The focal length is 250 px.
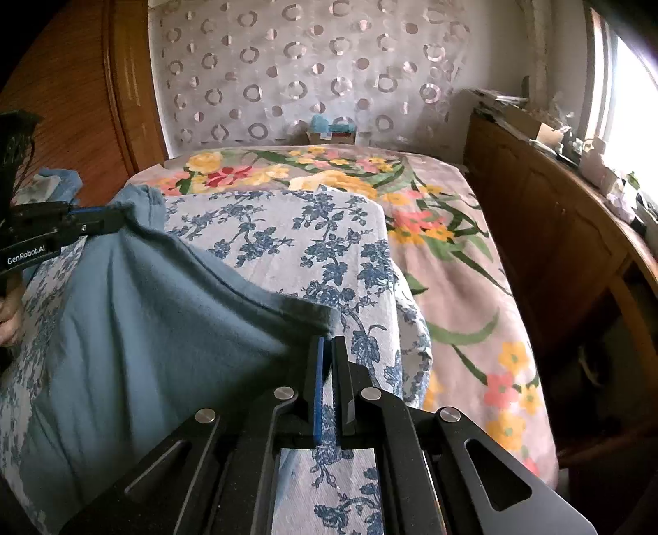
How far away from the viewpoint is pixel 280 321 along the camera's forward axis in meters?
0.148

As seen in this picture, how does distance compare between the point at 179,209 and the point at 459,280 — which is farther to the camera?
the point at 459,280

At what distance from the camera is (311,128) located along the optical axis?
1539 mm

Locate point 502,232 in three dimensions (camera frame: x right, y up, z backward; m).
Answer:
(0.983, 0.320, -1.176)

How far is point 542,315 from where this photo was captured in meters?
0.867

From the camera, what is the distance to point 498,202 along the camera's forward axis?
120.6 cm

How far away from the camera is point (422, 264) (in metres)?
0.574

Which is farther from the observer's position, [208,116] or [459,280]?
[208,116]

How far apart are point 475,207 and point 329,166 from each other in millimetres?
587

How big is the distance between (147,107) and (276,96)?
1.040 metres

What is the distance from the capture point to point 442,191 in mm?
863

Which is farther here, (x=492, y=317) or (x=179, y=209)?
(x=492, y=317)

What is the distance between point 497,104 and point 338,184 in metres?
1.341

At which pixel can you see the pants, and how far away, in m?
(144,312), 0.144 m

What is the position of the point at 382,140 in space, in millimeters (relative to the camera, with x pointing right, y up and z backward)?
(412, 1066, -1605)

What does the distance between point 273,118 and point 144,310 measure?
189.4cm

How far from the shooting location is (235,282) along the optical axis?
0.159 meters

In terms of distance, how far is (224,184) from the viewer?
0.852 m
